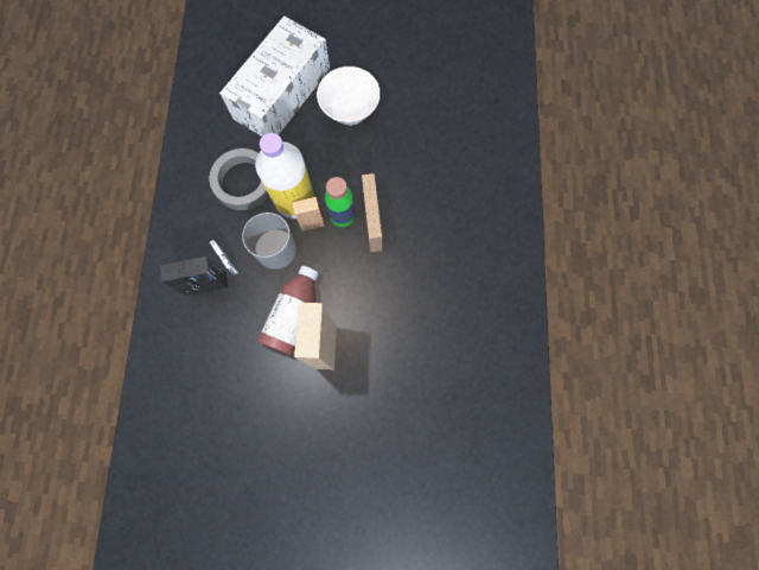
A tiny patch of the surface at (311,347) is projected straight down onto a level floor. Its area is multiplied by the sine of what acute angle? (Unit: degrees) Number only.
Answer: 90
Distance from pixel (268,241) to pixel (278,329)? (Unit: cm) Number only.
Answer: 17
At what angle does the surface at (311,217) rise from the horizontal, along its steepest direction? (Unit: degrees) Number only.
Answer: 90
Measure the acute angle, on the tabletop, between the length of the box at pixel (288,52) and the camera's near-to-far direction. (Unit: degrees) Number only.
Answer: 35
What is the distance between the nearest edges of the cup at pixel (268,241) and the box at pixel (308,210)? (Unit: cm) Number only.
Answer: 2
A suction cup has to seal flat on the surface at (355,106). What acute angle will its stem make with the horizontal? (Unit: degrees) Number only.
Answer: 90
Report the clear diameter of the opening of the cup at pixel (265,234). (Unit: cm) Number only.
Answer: 7
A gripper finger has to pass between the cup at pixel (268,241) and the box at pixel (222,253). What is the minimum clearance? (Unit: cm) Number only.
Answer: 4
